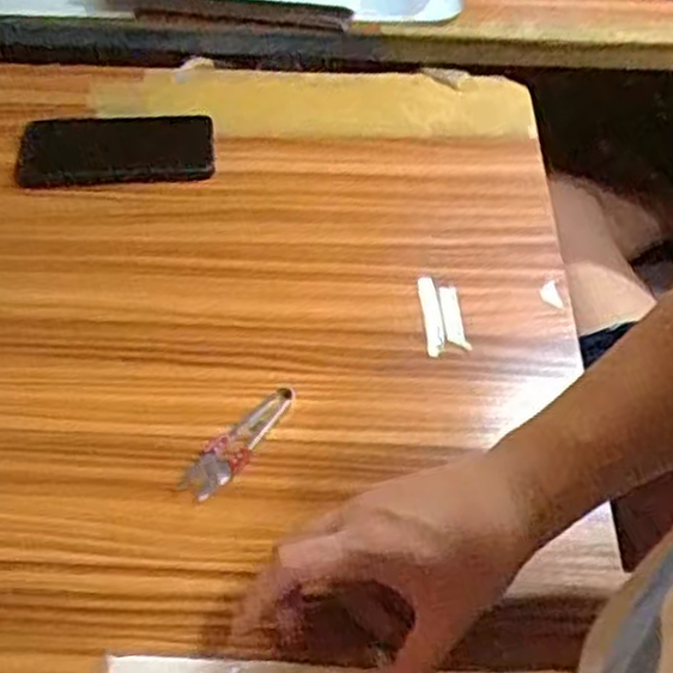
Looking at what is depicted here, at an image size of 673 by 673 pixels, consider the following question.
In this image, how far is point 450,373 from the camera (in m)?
0.640

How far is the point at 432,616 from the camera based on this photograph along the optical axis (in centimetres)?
44.9

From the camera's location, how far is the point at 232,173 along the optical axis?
76.7 centimetres

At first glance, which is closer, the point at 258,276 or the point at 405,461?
the point at 405,461

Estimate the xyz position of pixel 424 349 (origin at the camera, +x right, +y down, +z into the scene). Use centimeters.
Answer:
(6.4, 0.9, 65.5)

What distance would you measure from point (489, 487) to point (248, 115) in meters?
0.473

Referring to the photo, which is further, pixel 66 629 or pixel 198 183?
pixel 198 183

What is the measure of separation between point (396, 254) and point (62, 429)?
294mm

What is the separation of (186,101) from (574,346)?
0.411 m

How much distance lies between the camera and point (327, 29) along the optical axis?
0.926 metres

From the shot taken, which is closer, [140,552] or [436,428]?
[140,552]

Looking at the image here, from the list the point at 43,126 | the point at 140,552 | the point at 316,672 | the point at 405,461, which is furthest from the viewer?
the point at 43,126

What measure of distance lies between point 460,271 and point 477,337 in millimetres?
69

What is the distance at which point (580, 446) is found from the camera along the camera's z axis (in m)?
0.456

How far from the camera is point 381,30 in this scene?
939 mm

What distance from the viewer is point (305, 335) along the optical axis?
0.657 m

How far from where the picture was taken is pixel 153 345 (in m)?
0.640

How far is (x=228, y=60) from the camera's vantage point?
951 mm

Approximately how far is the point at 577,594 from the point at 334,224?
1.136 ft

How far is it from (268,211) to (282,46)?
0.927 ft

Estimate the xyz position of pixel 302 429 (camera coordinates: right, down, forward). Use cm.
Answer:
(-2.3, 6.3, 59.6)

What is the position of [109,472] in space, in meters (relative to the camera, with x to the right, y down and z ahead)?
(-0.149, 0.089, 0.569)

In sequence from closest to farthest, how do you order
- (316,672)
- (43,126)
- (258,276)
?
(316,672) < (258,276) < (43,126)
